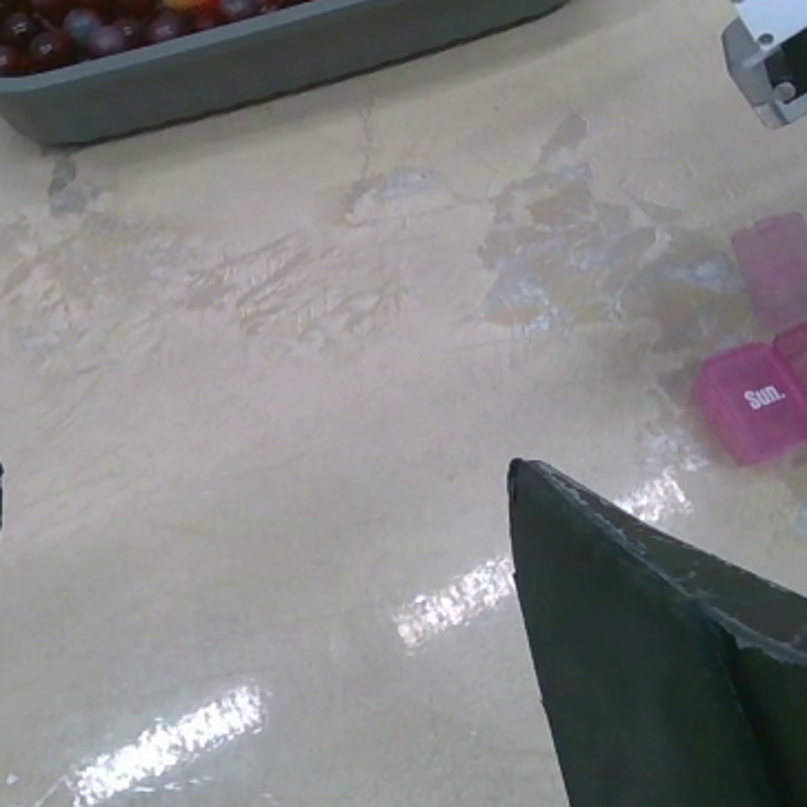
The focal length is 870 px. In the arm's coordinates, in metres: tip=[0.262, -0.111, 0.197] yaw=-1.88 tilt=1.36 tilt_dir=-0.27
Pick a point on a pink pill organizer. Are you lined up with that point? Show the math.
Pink pill organizer: pixel (776, 399)
Going straight down, the gripper lands at: (362, 651)
Offset right in the picture ≈ 0.152 m
Offset up in the picture ≈ 0.075 m
Picture right, in the arm's axes = (cos(yaw), sin(yaw)) = (cos(-1.88), sin(-1.88)) = (-0.304, -0.953)
Picture up, in the arm's axes = (-sin(yaw), cos(yaw)) = (0.953, -0.304)
Move = offset right × picture right + offset up × picture up = 0.152 × (-0.304, -0.953) + 0.075 × (0.953, -0.304) = (0.025, -0.168) m
Target = tip + move = (0.262, -0.111) + (0.025, -0.168) = (0.287, -0.279) m
Distance to move = √(0.025² + (-0.168)²) = 0.170 m
Lined up (within 0.02 m)? 0.170 ≥ 0.02, so no
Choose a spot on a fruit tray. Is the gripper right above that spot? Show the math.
Fruit tray: pixel (356, 32)
Going straight down, the gripper lands at: (362, 651)
Offset right in the picture ≈ 0.013 m
Offset up in the picture ≈ 0.260 m
Picture right, in the arm's axes = (cos(yaw), sin(yaw)) = (cos(-1.88), sin(-1.88)) = (-0.304, -0.953)
Picture up, in the arm's axes = (-sin(yaw), cos(yaw)) = (0.953, -0.304)
Move = offset right × picture right + offset up × picture up = 0.013 × (-0.304, -0.953) + 0.260 × (0.953, -0.304) = (0.244, -0.091) m
Target = tip + move = (0.262, -0.111) + (0.244, -0.091) = (0.506, -0.202) m
Distance to move = √(0.244² + (-0.091)²) = 0.260 m
Lined up (within 0.02 m)? 0.260 ≥ 0.02, so no
